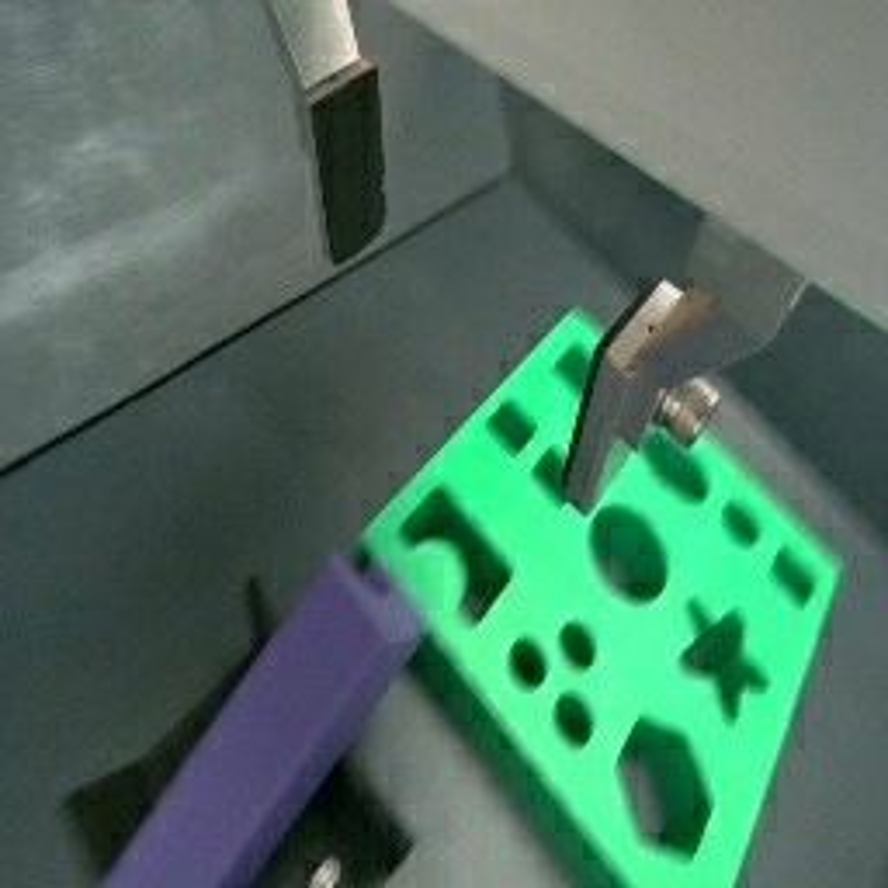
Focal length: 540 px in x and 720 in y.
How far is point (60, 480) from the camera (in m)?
0.344
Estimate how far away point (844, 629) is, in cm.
40.2
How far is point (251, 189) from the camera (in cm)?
41.6
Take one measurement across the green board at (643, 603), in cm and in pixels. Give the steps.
Actual size ≈ 23.9 cm
Opposite edges: (498, 757), (759, 483)
Size in the image = √((759 - 498)² + (757 - 483)²) = 378 px
